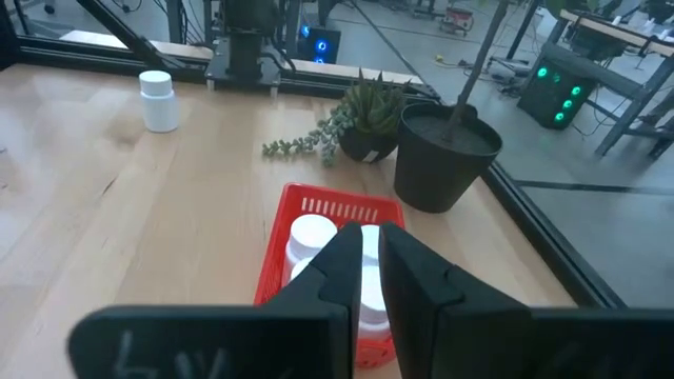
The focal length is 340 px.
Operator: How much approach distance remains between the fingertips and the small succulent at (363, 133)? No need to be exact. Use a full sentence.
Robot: In the gripper's forward direction, the gap from the tips to the small succulent at (363, 133) measures 0.34 metres.
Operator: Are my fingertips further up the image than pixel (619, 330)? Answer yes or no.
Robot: Yes.
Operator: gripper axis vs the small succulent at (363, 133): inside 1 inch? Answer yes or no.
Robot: No.
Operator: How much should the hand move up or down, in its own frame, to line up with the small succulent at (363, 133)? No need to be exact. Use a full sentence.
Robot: The up/down offset of the small succulent at (363, 133) from the tool axis, in the gripper frame, is 0.03 metres down.
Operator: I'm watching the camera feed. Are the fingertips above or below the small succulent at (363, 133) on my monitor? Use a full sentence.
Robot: The fingertips appear below the small succulent at (363, 133) in the 2D image.
